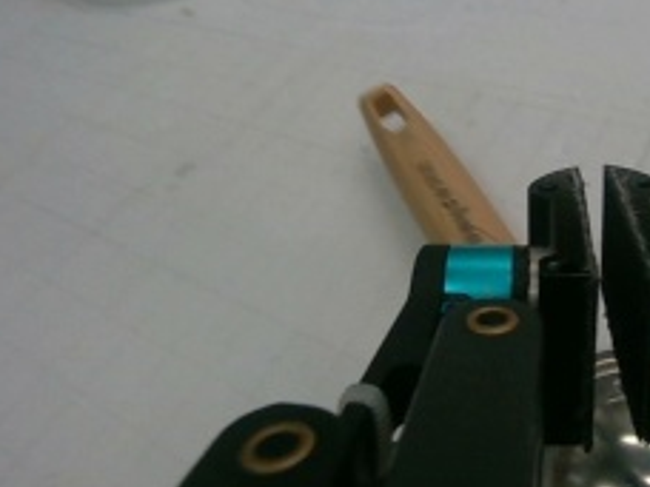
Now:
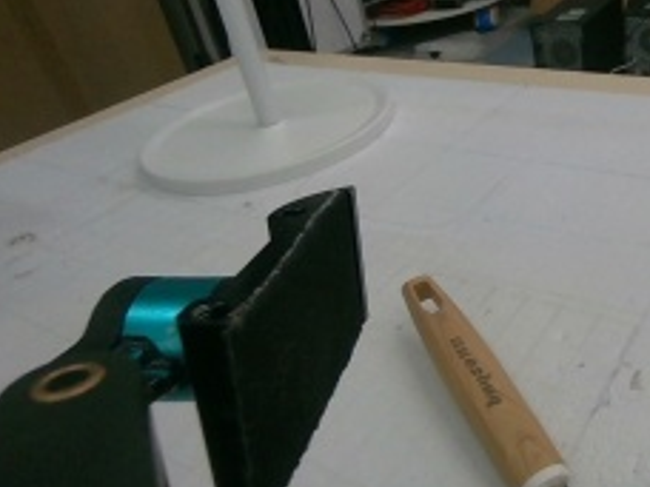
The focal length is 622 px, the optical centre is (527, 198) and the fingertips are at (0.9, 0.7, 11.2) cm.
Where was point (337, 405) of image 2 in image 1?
[295, 248]
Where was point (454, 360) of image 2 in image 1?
[423, 190]
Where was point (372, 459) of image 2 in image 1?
[336, 311]
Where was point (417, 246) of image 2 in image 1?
[384, 47]
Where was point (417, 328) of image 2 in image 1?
[380, 152]
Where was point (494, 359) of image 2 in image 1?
[474, 186]
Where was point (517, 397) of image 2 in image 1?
[502, 232]
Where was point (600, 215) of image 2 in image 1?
out of view
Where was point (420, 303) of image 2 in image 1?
[381, 120]
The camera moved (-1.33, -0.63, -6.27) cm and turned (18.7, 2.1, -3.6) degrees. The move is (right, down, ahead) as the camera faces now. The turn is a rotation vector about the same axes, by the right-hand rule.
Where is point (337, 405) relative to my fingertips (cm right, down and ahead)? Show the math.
Same point in image 1: (295, 248)
Lens distortion: small
Without the rotation = (295, 248) rotated by (-18.7, -2.1, 3.6) degrees = (238, 451)
Disparity in x = 238 - 337 = -99 px
Pixels from centre = 238 - 527 = -289 px
Depth = (focal length × move right - pixels from centre × move ahead) / disparity = (622 × (-1.33) - (-289) × (-6.27)) / (-99) = (-827.26 - 1812.03) / (-99) = -2639.29 / (-99) = 26.7 cm
Right of the camera = (x - centre x) × depth / focal length = (337 - 527) × 26.7 / 622 = -8.2 cm
Down from the camera = (y - centre y) × depth / focal length = (405 - 198) × 26.7 / 622 = 8.9 cm
Offset = (right, down, depth) - fingertips = (-8.2, 8.9, 26.7) - (0.9, 0.7, 11.2) = (-9.1, 8.2, 15.5) cm
Between the fingers? no
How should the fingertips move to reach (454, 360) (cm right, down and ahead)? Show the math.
Same point in image 1: (423, 190)
Lens distortion: small
Without the rotation = (423, 190) rotated by (-18.7, -2.1, 3.6) degrees = (388, 392)
Disparity in x = 388 - 454 = -66 px
Pixels from centre = 388 - 527 = -139 px
Depth = (focal length × move right - pixels from centre × move ahead) / disparity = (622 × (-1.33) - (-139) × (-6.27)) / (-66) = (-827.26 - 871.53) / (-66) = -1698.79 / (-66) = 25.7 cm
Right of the camera = (x - centre x) × depth / focal length = (454 - 527) × 25.7 / 622 = -3.0 cm
Down from the camera = (y - centre y) × depth / focal length = (360 - 198) × 25.7 / 622 = 6.7 cm
Offset = (right, down, depth) - fingertips = (-3.0, 6.7, 25.7) - (0.9, 0.7, 11.2) = (-3.9, 6.0, 14.5) cm
Between the fingers? no
